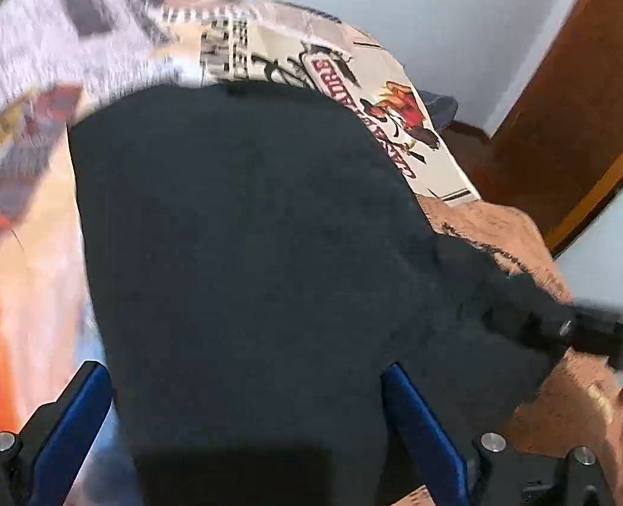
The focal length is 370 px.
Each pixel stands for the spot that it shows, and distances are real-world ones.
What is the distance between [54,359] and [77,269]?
65 mm

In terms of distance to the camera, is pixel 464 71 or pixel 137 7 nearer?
pixel 137 7

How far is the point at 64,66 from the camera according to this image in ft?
1.030

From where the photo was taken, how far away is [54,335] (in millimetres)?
162

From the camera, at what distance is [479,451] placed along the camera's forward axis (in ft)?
0.231

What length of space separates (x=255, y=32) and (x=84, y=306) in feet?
1.611

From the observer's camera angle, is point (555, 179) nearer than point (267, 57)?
No

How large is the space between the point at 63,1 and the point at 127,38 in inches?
4.93

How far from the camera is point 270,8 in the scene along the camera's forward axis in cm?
52.4

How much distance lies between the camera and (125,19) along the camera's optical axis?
1.322ft

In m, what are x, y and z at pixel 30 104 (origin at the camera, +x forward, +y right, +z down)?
(0.278, -0.287, -0.164)

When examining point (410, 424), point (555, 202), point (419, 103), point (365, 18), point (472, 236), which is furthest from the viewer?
point (555, 202)

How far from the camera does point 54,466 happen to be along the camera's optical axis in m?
0.058

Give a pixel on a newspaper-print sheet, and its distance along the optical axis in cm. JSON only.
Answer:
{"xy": [372, 79], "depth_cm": 61.0}

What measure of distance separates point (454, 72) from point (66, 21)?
188.6cm

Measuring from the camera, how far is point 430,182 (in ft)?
1.676

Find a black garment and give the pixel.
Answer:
(246, 264)

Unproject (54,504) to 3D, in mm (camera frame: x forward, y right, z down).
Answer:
(52, -55, 58)

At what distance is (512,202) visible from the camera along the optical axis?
1.891 meters
